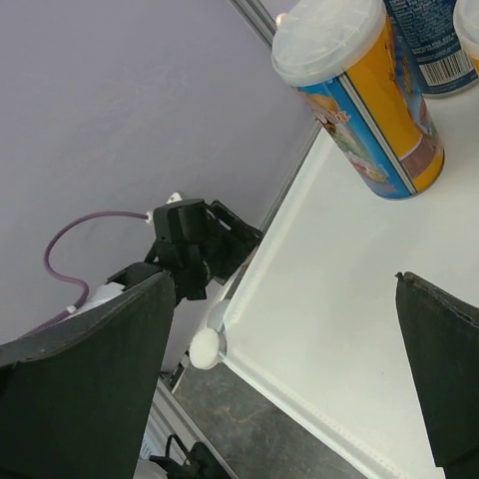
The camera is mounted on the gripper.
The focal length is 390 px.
Prompt: Suppose a check flags an error unless the blue can at <442, 69> sits left of the gripper from the camera's view. Would the check pass?
Response: no

Prompt: To shift a digital zoom from framing the blue can at <442, 69> to framing the colourful can at <335, 50>, which horizontal direction must the view pan in the image, right or left?
Response: left

Prompt: If the camera pans right, does the colourful can at <335, 50> leave the frame earlier or later than whatever is at the centre right now?
Response: later

Prompt: If a photographer sorted just the blue can at <442, 69> and the colourful can at <335, 50> into near and far layers, would the colourful can at <335, 50> go in the background or the foreground?
Response: the foreground

